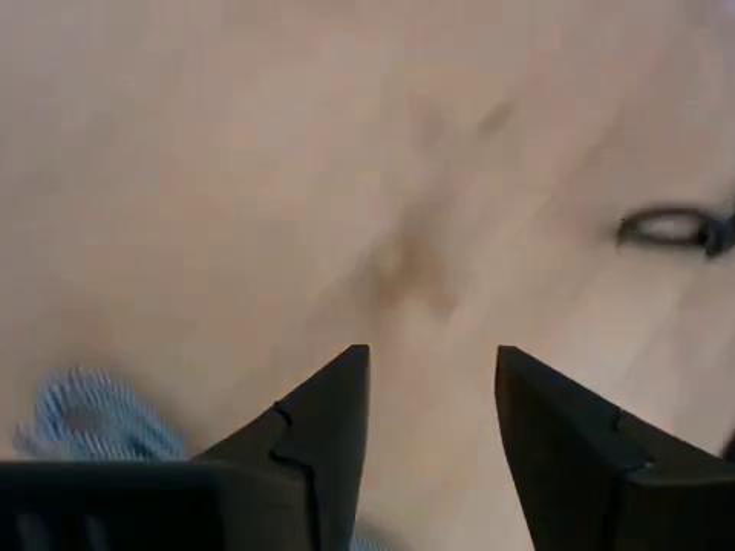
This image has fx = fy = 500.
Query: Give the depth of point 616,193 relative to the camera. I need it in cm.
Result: ~24.5cm
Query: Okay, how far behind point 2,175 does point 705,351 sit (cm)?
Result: ~11.2cm
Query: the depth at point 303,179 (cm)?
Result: ~19.2cm
